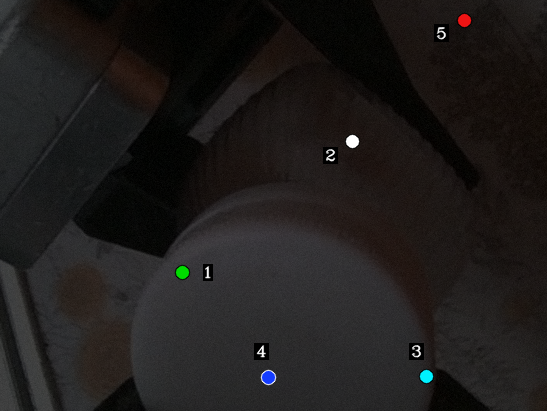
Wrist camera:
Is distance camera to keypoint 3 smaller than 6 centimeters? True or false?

False.

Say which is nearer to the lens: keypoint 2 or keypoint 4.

Keypoint 4 is in front.

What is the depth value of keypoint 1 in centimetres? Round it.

8 centimeters.

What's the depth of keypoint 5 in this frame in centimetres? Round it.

32 centimeters from the camera.

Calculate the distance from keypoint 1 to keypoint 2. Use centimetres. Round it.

About 5 centimeters apart.

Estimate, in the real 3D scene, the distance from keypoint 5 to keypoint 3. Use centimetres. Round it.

Straight line: 28 centimeters.

